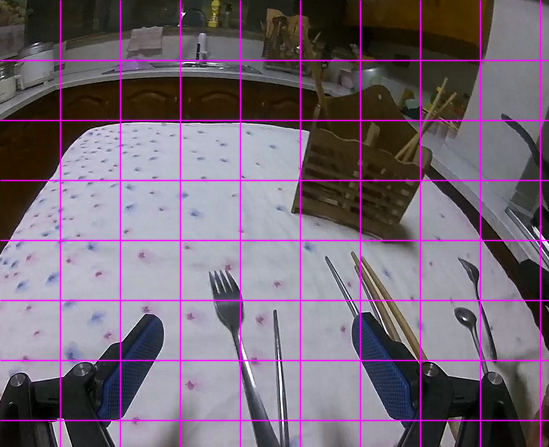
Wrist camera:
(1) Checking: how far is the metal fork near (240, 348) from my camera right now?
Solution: Close to 18.3 centimetres.
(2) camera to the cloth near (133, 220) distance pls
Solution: That's 26.4 centimetres.
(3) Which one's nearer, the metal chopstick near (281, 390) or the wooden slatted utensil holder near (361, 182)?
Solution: The metal chopstick is in front.
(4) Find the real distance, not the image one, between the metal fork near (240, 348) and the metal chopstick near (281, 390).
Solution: Close to 4.6 centimetres.
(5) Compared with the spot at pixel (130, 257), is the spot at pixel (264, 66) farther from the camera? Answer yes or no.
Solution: yes
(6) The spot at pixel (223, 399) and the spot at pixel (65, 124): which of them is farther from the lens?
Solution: The spot at pixel (65, 124) is the farther one.
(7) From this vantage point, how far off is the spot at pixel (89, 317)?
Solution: Approximately 16.5 centimetres.
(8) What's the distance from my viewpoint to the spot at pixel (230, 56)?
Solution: Somewhere near 142.7 centimetres.
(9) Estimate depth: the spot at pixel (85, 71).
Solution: The spot at pixel (85, 71) sits about 114.1 centimetres away.
